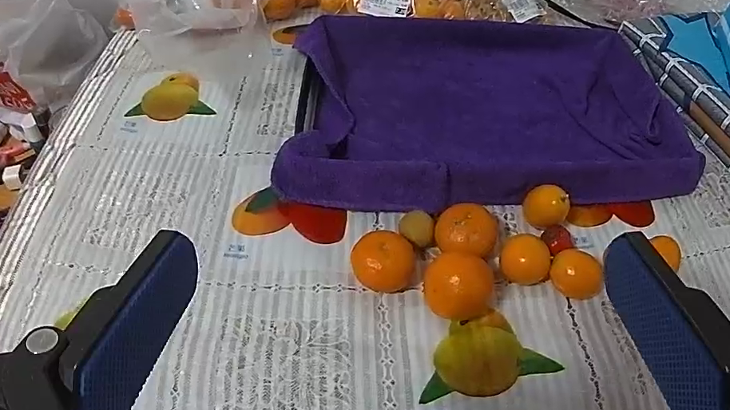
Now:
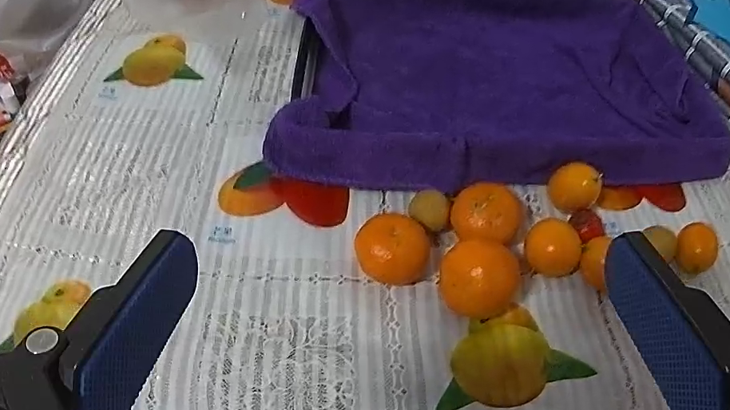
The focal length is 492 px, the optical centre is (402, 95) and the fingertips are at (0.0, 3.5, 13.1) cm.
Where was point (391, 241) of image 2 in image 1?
[381, 254]
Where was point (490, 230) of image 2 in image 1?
[468, 245]
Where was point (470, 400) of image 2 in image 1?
[450, 390]
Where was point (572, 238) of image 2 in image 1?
[542, 251]
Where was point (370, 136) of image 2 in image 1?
[364, 164]
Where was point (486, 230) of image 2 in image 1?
[464, 244]
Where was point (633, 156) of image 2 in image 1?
[603, 177]
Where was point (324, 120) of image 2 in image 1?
[324, 151]
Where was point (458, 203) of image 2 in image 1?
[441, 222]
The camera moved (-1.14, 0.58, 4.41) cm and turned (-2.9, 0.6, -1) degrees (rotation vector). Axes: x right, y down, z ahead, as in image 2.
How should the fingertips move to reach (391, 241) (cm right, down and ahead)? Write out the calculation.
Same point in image 1: (381, 254)
Lens distortion: small
With the camera's turn undone = (381, 254) rotated by (2.9, -0.6, 1) degrees = (374, 227)
Parallax in x = 374 - 391 = -17 px
Pixels from centre = 374 - 402 = -28 px
Depth = (focal length · move right - pixels from centre · move ahead) / parallax = (492 · (-1.14) - (-28) · 4.41) / (-17) = (-560.88 - (-123.48)) / (-17) = -437.4 / (-17) = 25.7 cm
Right of the camera ≈ -0.6 cm
Down from the camera ≈ 7.9 cm
Offset = (right, down, depth) - fingertips = (-0.6, 7.9, 25.7) - (0.0, 3.5, 13.1) = (-0.6, 4.4, 12.6) cm
Would closing now pinch that exact spot? no
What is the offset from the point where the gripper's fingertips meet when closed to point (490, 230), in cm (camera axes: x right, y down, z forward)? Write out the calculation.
Same point in image 1: (468, 245)
Lens distortion: small
With the camera's turn undone = (468, 245) rotated by (2.9, -0.6, 1) degrees = (460, 219)
Parallax in x = 460 - 490 = -30 px
Pixels from centre = 460 - 402 = 58 px
Depth = (focal length · move right - pixels from centre · move ahead) / parallax = (492 · (-1.14) - 58 · 4.41) / (-30) = (-560.88 - 255.78) / (-30) = -816.66 / (-30) = 27.2 cm
Right of the camera ≈ 5.1 cm
Down from the camera ≈ 7.8 cm
Offset = (right, down, depth) - fingertips = (5.1, 7.8, 27.2) - (0.0, 3.5, 13.1) = (5.1, 4.3, 14.1) cm
Would closing now pinch that exact spot? no
